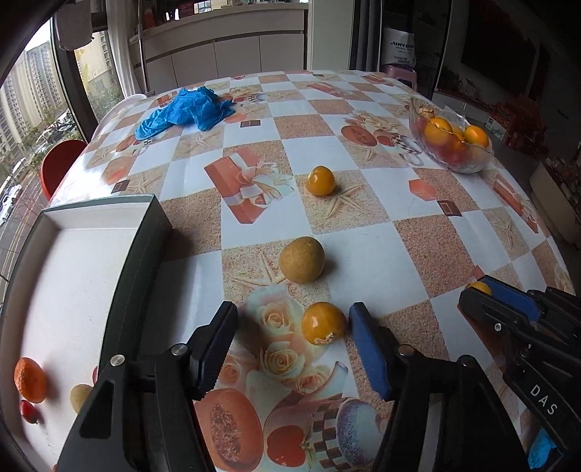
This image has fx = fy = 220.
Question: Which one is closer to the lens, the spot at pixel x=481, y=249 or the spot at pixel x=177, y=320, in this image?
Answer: The spot at pixel x=177, y=320.

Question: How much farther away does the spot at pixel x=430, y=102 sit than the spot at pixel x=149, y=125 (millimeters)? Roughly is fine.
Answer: 89 millimetres.

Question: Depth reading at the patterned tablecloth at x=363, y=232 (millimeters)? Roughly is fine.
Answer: 156 millimetres.

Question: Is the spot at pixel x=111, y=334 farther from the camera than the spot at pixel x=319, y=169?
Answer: No.

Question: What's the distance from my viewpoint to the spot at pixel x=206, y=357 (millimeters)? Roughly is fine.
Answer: 71 millimetres.

